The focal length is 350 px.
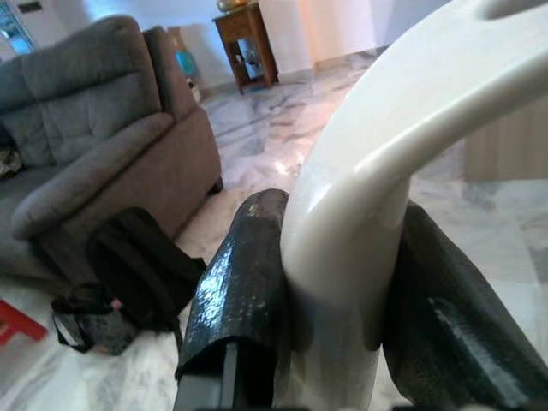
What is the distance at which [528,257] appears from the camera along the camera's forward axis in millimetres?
968

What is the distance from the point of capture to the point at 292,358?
0.074m

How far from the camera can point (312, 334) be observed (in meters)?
0.066

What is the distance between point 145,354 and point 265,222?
48.06 inches

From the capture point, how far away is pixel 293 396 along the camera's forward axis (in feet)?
0.267

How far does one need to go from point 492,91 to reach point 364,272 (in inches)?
1.34

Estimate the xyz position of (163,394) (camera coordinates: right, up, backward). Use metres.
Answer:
(-0.318, -0.557, -0.984)

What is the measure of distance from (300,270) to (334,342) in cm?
2.0

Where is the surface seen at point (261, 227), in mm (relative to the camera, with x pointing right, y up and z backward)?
(-3, -5, -68)

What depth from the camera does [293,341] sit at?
2.74 inches

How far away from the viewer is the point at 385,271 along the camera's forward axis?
0.060 meters

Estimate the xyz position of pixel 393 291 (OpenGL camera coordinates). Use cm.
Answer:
(2.2, -1.7, -6.5)

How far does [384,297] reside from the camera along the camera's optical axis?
2.55 inches

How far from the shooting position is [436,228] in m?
0.070

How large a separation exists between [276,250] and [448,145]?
3.5 centimetres

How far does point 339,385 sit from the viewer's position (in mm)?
79
